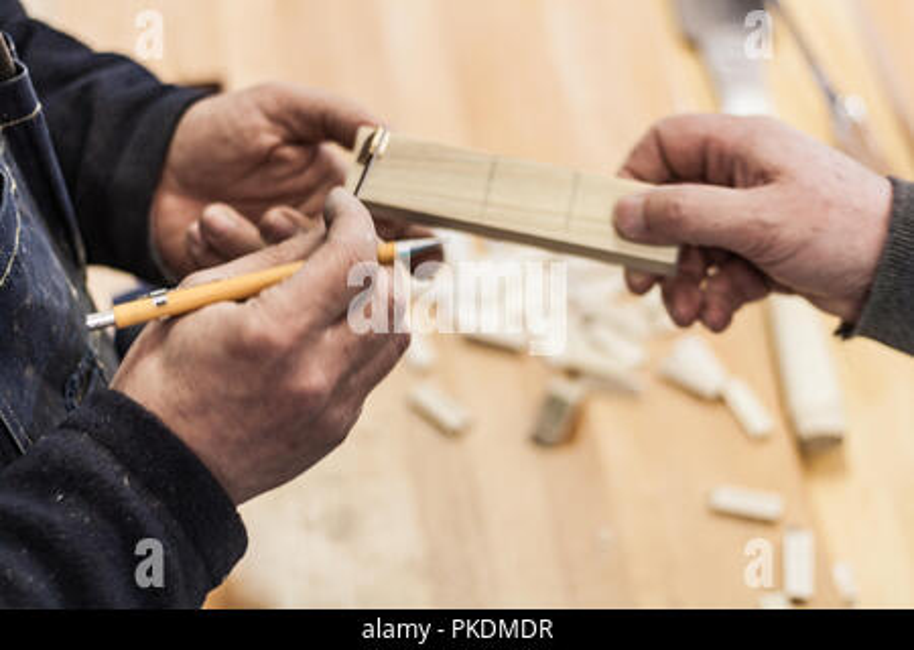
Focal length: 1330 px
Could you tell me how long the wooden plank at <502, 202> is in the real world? ~0.130 meters.
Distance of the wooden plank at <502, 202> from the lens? ~0.517 meters.
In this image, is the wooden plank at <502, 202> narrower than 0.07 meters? Yes.
